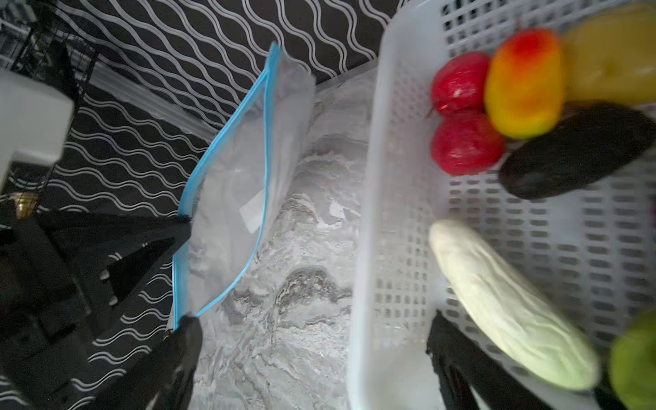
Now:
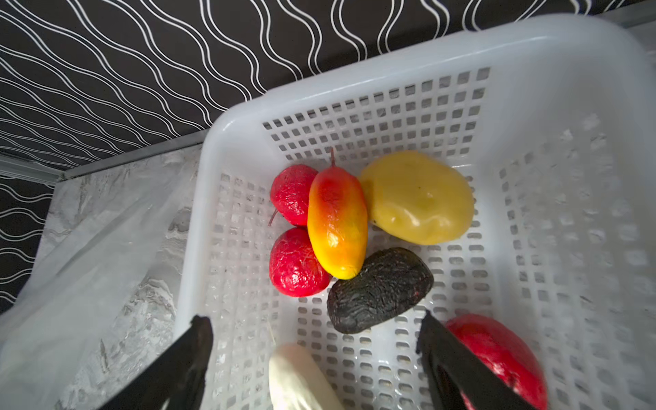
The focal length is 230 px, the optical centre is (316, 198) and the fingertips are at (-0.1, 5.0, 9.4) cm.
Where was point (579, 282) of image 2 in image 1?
out of view
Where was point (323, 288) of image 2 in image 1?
[493, 162]
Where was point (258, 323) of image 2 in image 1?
[417, 199]
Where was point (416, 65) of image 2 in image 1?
out of view
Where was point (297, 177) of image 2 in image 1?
[468, 61]
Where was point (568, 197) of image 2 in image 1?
out of view
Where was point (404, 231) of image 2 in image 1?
[617, 82]
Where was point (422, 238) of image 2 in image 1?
[644, 87]
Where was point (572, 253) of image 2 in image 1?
out of view
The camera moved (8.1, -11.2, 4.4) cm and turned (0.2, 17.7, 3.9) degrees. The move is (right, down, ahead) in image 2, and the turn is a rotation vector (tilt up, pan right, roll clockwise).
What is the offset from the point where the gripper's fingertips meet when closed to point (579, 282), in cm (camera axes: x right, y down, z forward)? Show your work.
Match in image 1: out of view, so can't triangulate
Depth ≈ 12.3 cm
Right of the camera ≈ 14.1 cm
Down from the camera ≈ 4.2 cm
From the fingertips = (right, down, depth) − fingertips = (14.1, 4.2, 12.3) − (-0.1, 5.0, 9.4) = (14.2, -0.8, 2.9) cm
Between the fingers? no
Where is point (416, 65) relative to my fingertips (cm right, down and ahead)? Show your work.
Match in image 1: out of view, so can't triangulate
Depth ≈ 14.3 cm
Right of the camera ≈ 6.3 cm
Down from the camera ≈ -7.8 cm
From the fingertips = (right, down, depth) − fingertips = (6.3, -7.8, 14.3) − (-0.1, 5.0, 9.4) = (6.4, -12.8, 4.9) cm
Between the fingers? no
